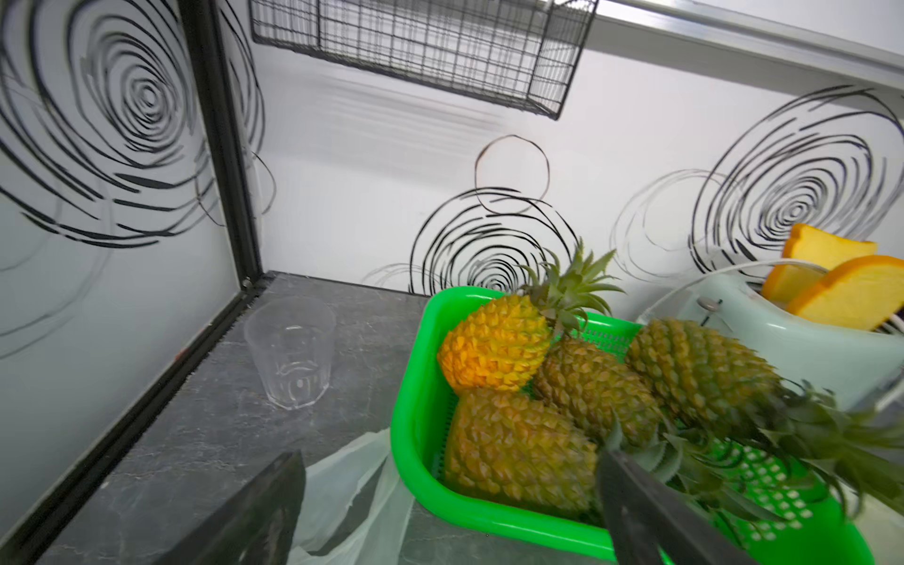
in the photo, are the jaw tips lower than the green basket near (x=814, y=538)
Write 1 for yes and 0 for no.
0.
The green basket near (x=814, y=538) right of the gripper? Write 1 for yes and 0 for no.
1
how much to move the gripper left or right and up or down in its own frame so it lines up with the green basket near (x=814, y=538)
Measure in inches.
It's 12 in right and 8 in down.
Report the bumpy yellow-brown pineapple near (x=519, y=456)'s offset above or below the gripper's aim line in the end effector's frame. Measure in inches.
You'd move 5 in down.
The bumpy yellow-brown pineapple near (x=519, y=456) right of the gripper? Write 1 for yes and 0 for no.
1
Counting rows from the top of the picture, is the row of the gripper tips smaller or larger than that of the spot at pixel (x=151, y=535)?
The row number is smaller for the gripper tips.
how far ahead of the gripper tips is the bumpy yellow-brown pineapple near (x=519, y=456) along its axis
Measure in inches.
About 4 in along the axis.
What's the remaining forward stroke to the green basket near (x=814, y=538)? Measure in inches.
About 3 in, forward only.
